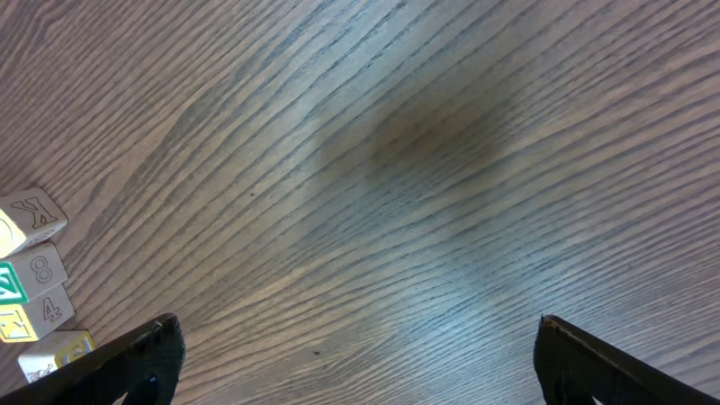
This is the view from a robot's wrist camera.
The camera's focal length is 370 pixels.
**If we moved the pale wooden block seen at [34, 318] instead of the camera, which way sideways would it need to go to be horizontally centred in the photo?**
right

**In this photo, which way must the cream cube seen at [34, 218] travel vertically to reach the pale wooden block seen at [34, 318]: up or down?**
down

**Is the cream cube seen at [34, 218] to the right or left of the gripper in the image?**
left

